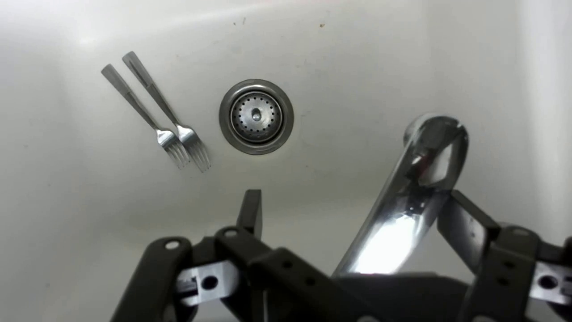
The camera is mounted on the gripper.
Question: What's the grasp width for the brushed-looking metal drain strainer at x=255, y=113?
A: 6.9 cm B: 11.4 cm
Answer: B

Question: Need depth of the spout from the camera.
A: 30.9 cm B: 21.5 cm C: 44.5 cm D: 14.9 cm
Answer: D

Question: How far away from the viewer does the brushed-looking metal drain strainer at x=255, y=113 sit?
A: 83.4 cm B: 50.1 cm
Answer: B

